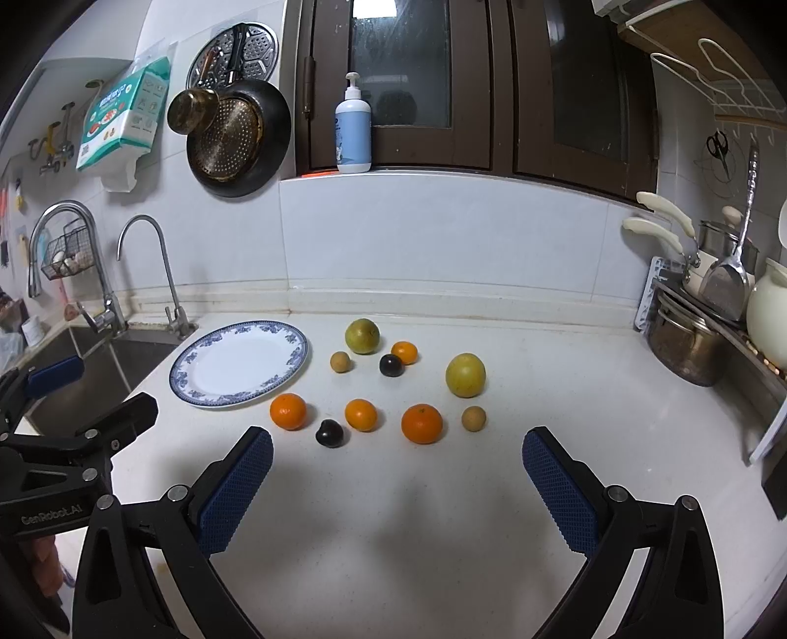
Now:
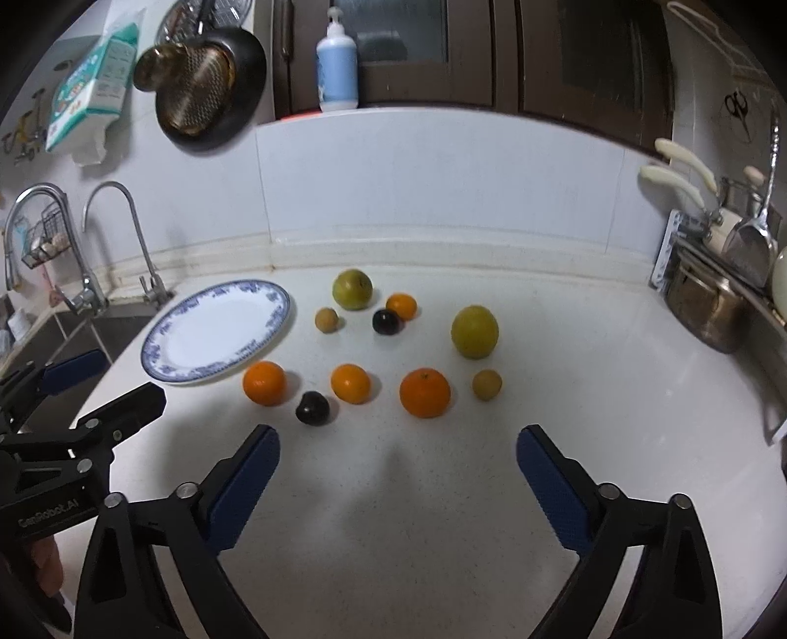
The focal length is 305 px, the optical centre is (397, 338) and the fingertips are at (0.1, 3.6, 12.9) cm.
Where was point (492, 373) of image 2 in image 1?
[478, 409]
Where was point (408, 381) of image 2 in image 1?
[407, 414]
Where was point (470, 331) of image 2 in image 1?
[461, 374]
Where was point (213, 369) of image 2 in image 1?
[241, 397]
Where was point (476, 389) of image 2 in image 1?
[464, 422]
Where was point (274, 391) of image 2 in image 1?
[297, 418]
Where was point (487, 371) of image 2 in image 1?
[474, 407]
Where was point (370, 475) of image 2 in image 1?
[375, 489]
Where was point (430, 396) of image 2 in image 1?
[426, 427]
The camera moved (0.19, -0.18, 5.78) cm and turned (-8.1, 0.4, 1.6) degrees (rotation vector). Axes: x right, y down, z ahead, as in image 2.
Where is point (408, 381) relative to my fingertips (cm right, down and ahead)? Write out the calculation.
Match in image 1: (407, 414)
Lens distortion: too large to triangulate
Depth by eye ≈ 23.8 cm
Right of the camera = (x - centre x) · depth / focal length = (408 - 397) · 23.8 / 305 = 0.9 cm
Down from the camera = (y - centre y) · depth / focal length = (381 - 338) · 23.8 / 305 = 3.4 cm
From the fingertips = (right, down, depth) - fingertips = (0.9, 3.4, 23.8) - (0.1, 3.6, 12.9) = (0.8, -0.2, 10.9) cm
Between the fingers? no
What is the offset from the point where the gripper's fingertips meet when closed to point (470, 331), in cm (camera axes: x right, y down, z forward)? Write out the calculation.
Match in image 1: (461, 374)
Lens distortion: small
Corrected for the turn = (461, 374) rotated by (8.1, -0.4, -1.6) degrees = (459, 329)
Shift in x = 459 - 470 = -11 px
Pixels from centre = 459 - 397 = 62 px
Depth = (focal length · move right - pixels from centre · move ahead) / shift = (305 · 0.19 - 62 · 5.78) / (-11) = (57.95 - 358.36) / (-11) = -300.41 / (-11) = 27.3 cm
Right of the camera ≈ 6.7 cm
Down from the camera ≈ -0.6 cm
From the fingertips = (right, down, depth) - fingertips = (6.7, -0.6, 27.3) - (0.1, 3.6, 12.9) = (6.6, -4.2, 14.4) cm
Between the fingers? no
